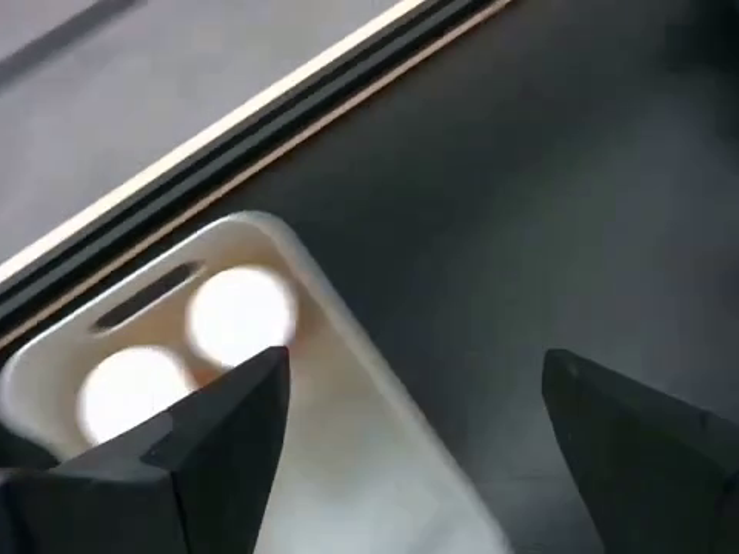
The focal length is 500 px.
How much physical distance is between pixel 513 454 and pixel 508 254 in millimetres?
115

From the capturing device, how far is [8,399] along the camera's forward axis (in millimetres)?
210

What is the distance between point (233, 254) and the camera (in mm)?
245

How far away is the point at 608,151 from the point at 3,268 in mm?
379

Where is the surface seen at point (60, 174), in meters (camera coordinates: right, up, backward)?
(-0.782, 0.259, -1.261)

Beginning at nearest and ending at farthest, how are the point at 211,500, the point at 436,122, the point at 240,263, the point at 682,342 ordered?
1. the point at 211,500
2. the point at 240,263
3. the point at 682,342
4. the point at 436,122

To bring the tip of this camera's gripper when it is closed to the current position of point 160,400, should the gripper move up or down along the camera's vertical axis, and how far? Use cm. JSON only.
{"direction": "down", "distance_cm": 3.4}

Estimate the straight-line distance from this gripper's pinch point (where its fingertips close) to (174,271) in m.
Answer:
0.170

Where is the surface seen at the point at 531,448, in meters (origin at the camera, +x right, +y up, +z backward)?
(0.090, -0.095, -0.272)

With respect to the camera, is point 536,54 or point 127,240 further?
point 536,54

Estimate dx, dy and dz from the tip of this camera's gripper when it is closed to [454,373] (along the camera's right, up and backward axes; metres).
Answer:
(0.038, -0.035, -0.175)

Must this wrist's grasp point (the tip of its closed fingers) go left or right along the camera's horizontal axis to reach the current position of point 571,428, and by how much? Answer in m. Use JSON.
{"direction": "right", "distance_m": 0.027}

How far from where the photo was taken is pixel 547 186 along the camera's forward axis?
31.1cm

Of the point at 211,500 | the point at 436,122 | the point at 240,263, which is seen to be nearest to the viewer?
the point at 211,500

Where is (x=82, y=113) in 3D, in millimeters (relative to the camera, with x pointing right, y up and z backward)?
(-752, 429, -1305)

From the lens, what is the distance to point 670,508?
0.222 feet

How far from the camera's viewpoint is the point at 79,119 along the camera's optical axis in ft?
4.264

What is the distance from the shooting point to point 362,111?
32.8cm

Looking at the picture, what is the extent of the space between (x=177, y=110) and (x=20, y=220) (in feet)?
1.559

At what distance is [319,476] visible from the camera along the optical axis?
27.2 cm

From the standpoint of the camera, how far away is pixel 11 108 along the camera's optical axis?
4.323 feet

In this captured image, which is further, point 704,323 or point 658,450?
point 704,323

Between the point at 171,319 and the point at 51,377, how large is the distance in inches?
2.45

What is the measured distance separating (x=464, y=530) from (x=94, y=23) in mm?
1607

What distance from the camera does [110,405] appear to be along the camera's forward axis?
21.7 cm

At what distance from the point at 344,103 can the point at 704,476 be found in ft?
1.000

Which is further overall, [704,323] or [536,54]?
[536,54]
